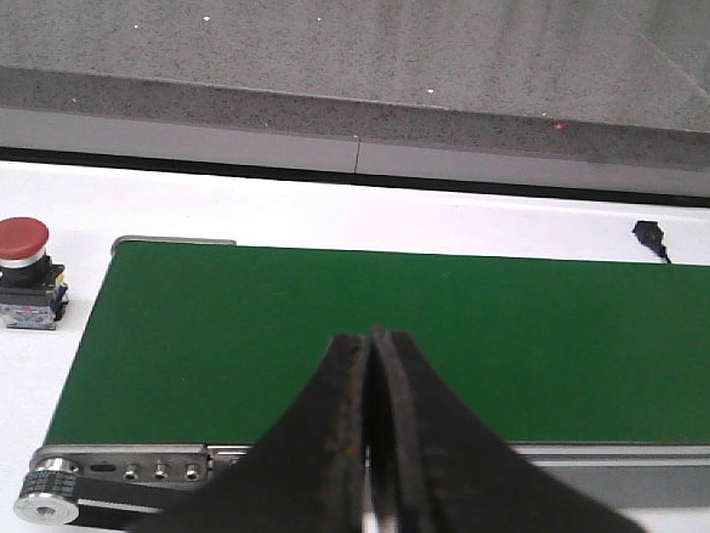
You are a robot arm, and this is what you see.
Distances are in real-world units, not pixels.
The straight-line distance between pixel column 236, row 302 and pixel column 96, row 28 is 37.4 cm.
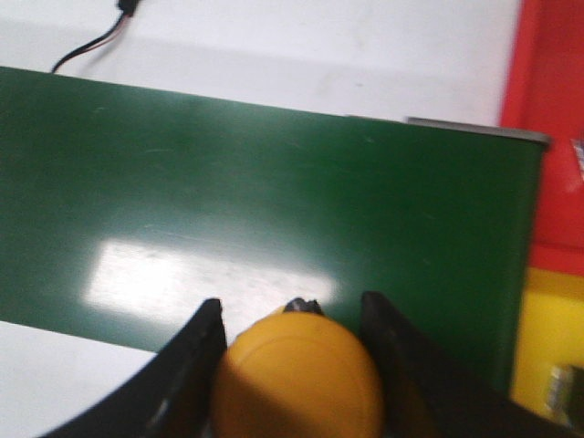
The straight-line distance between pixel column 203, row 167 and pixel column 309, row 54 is 14.0 cm.
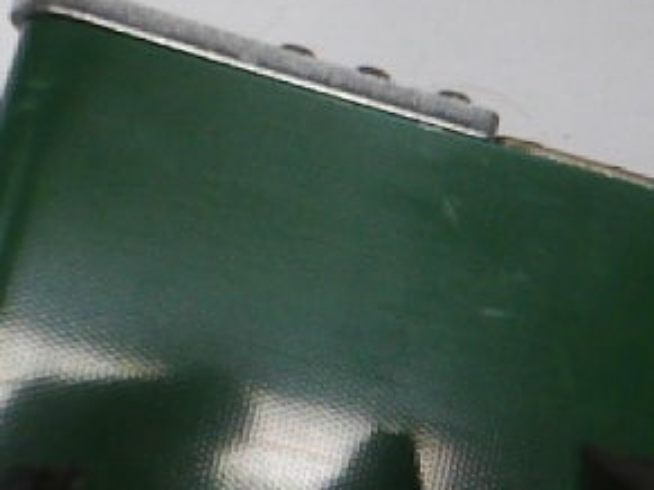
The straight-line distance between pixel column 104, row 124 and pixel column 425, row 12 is 11.3 cm.
